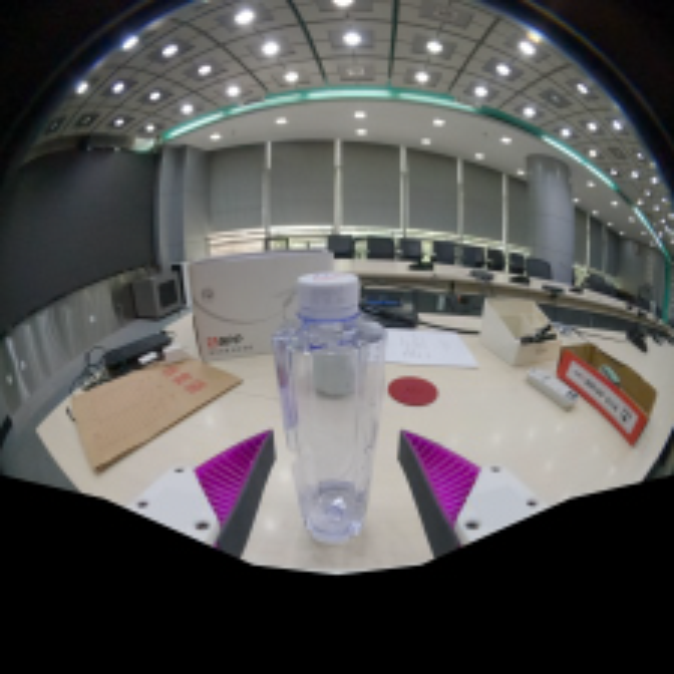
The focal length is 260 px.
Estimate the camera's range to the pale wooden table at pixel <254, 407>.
0.39 meters
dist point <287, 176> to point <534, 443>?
5.45 meters
